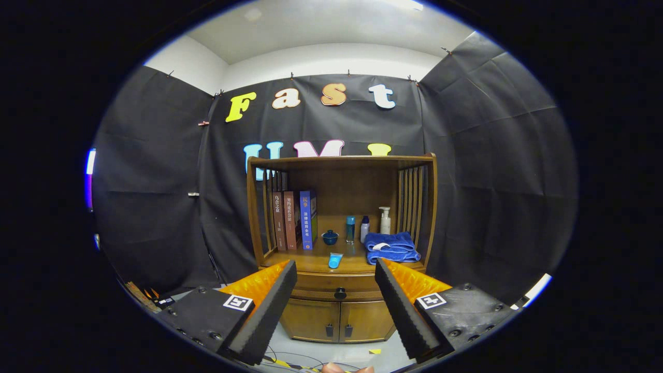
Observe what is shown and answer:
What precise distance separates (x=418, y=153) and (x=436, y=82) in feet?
2.531

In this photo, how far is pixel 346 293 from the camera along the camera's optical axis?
44.6 centimetres

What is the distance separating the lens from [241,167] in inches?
44.19

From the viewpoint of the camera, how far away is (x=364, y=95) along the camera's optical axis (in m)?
1.134

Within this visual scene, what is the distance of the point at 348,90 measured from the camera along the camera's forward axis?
114.0 centimetres

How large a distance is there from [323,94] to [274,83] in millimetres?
516

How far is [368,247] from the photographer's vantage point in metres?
0.524

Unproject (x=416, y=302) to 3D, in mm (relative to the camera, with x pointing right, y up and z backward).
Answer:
(43, -67, -64)

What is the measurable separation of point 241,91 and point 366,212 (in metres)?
1.640

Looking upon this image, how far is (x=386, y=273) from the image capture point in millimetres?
110

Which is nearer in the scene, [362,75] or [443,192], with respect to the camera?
[443,192]

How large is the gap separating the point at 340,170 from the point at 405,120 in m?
0.781

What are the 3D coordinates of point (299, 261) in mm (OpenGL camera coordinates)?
(-124, -269, -534)

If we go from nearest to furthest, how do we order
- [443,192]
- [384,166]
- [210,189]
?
1. [384,166]
2. [443,192]
3. [210,189]

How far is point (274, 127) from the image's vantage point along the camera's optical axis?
1.129 m

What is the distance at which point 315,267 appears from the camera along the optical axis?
1.620 ft

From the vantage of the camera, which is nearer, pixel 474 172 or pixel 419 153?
pixel 474 172

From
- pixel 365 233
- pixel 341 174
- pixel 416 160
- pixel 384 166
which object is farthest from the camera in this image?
pixel 341 174

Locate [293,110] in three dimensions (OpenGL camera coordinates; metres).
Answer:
(-0.317, 0.730, -1.134)

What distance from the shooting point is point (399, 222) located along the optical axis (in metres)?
0.751

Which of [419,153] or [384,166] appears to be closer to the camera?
[384,166]

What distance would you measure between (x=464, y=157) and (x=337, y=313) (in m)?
1.131

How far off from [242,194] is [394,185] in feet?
3.353
